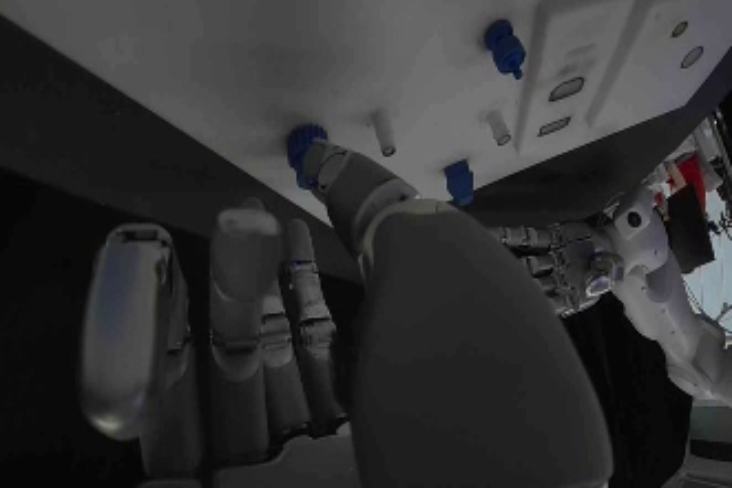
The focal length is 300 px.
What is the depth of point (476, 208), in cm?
32.9
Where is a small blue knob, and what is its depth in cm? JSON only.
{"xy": [509, 54], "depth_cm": 10.6}
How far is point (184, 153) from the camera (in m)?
0.13
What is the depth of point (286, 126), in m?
0.13
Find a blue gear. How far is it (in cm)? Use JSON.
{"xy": [299, 142], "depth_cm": 13.4}
